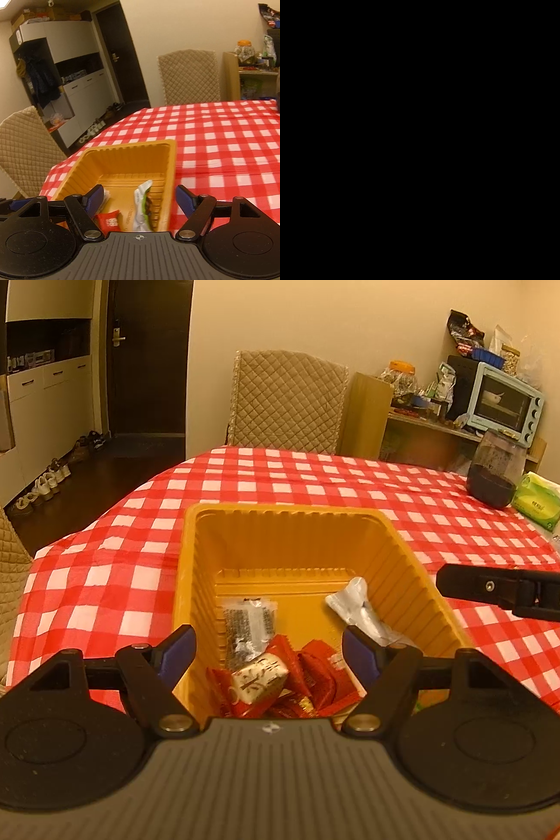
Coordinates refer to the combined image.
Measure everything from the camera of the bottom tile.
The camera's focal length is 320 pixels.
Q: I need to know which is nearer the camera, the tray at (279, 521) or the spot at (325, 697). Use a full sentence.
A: Weighing the tray at (279, 521) against the spot at (325, 697) for camera distance, the nearer is the spot at (325, 697).
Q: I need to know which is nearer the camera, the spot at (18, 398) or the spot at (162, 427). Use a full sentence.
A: Weighing the spot at (18, 398) against the spot at (162, 427) for camera distance, the nearer is the spot at (18, 398).
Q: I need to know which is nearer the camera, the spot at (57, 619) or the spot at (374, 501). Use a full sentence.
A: Weighing the spot at (57, 619) against the spot at (374, 501) for camera distance, the nearer is the spot at (57, 619).
